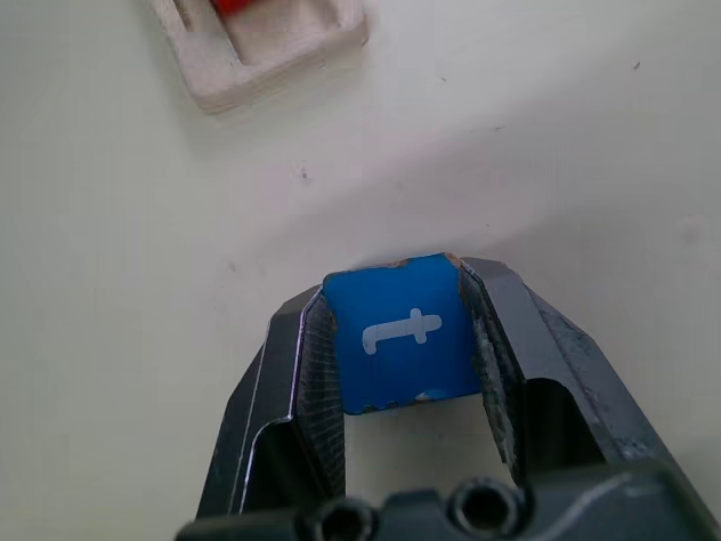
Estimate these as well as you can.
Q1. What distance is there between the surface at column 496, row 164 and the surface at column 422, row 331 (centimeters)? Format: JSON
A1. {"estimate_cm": 5}

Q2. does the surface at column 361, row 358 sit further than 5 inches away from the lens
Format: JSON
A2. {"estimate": false}

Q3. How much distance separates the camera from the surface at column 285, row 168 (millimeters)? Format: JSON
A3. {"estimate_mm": 121}

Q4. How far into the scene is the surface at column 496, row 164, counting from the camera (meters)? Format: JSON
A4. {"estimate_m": 0.12}

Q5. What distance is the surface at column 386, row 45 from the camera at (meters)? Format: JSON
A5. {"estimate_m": 0.12}

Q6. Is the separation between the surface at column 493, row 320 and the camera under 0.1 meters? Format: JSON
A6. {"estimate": true}

